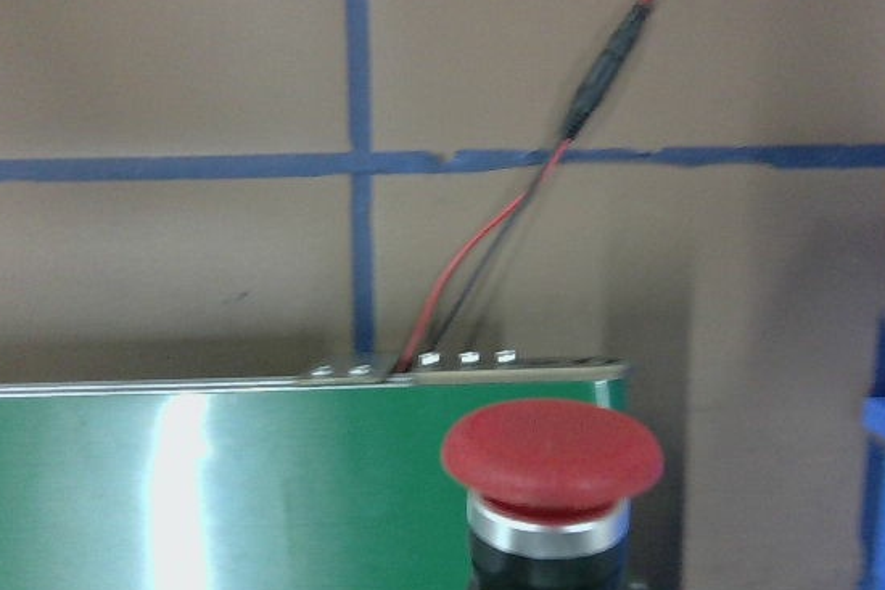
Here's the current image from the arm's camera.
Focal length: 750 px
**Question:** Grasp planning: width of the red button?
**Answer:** about 0.042 m

